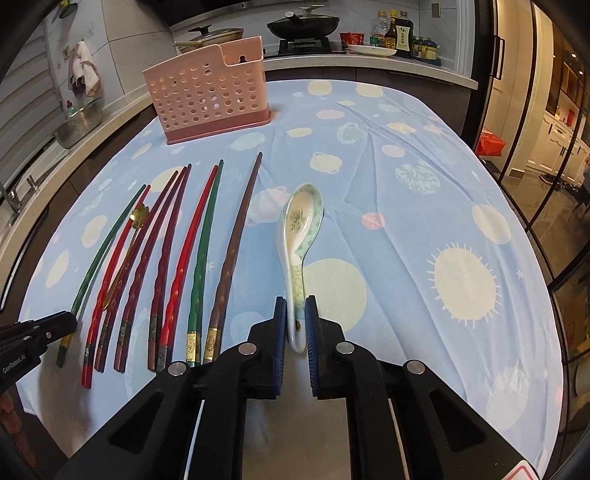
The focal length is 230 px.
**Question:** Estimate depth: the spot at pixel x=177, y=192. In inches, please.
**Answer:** The depth is 8.8 inches.

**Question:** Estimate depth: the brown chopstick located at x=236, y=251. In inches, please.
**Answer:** The depth is 6.4 inches.

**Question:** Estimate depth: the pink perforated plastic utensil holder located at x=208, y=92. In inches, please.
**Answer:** The depth is 10.1 inches.

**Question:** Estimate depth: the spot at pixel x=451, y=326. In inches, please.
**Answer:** The depth is 4.5 inches.

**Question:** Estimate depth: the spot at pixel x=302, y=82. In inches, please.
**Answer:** The depth is 15.8 inches.

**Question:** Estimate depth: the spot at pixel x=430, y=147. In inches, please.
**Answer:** The depth is 9.7 inches.

